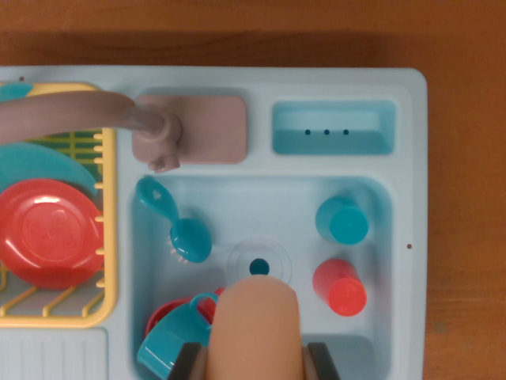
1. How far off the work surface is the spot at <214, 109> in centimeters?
It's 11.6 cm up.
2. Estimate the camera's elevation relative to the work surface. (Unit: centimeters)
It's 46.7 cm up.
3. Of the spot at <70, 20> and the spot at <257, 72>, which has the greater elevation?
The spot at <257, 72> is higher.
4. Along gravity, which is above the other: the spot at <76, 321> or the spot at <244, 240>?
The spot at <76, 321> is higher.
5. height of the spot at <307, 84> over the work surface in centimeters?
Its height is 10.0 cm.
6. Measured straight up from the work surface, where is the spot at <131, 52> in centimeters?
It's 0.0 cm up.
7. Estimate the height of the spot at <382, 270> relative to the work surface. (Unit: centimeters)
Its height is 7.4 cm.
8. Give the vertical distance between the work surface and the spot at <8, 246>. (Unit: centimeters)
Its height is 6.0 cm.
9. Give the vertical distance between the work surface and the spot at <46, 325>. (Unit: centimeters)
It's 10.4 cm up.
